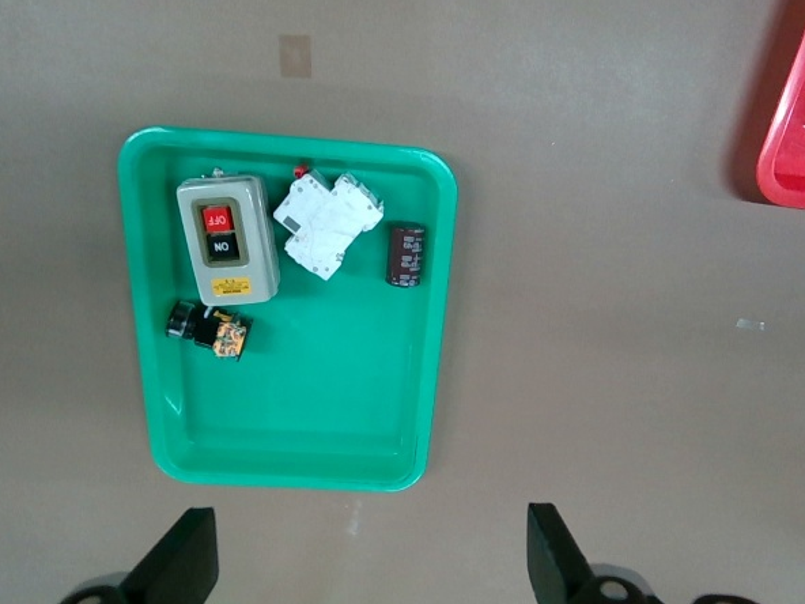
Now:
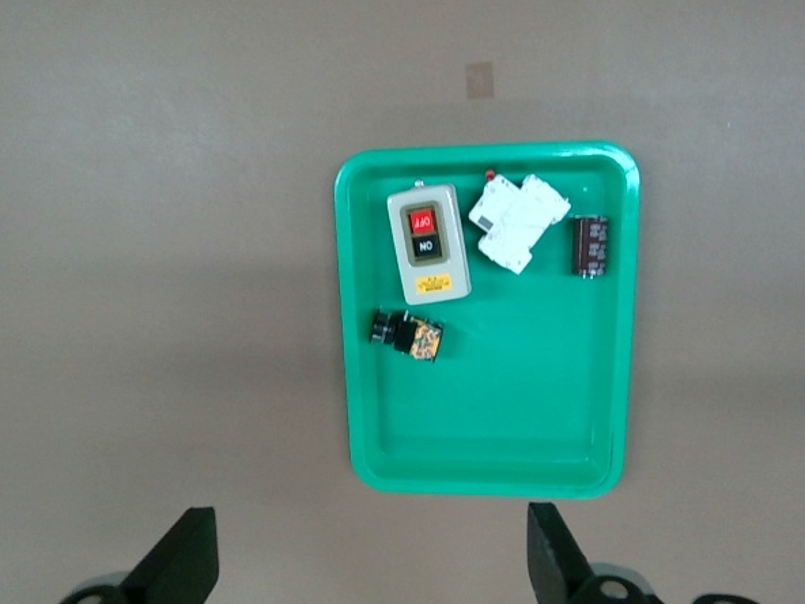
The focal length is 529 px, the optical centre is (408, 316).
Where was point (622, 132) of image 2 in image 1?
[447, 136]
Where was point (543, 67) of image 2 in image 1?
[366, 51]
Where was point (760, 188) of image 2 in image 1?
[576, 211]
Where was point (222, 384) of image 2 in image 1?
out of view
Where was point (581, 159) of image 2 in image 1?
[399, 165]
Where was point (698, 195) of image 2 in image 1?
[517, 211]
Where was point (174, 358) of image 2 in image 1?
out of view
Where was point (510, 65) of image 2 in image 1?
[330, 44]
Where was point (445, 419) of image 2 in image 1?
[255, 412]
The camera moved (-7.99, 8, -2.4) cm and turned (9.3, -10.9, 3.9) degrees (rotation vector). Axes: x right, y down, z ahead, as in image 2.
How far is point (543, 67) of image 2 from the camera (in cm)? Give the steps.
Same point in image 1: (366, 51)
Lens distortion: small
Corrected for the turn = (366, 51) rotated by (-9.3, 10.9, -3.9) degrees = (453, 151)
Shift in x = 453 − 543 = -90 px
Pixels from centre = 453 − 408 = 45 px
Depth = (focal length × move right − pixels from centre × move ahead) ÷ shift = (529 × (-7.99) − 45 × (-2.4)) ÷ (-90) = (-4226.71 − (-108)) ÷ (-90) = -4118.71 ÷ (-90) = 45.8 cm
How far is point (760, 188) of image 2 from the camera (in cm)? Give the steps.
Same point in image 1: (576, 211)
Lens distortion: small
Corrected for the turn = (576, 211) rotated by (-9.3, 10.9, -3.9) degrees = (685, 278)
Shift in y = 278 − 188 = 90 px
Pixels from centre = 278 − 316 = -38 px
Depth = (focal length × move down − pixels from centre × move ahead) ÷ shift = (529 × 8 − (-38) × (-2.4)) ÷ 90 = (4232 − 91.2) ÷ 90 = 4140.8 ÷ 90 = 46.0 cm
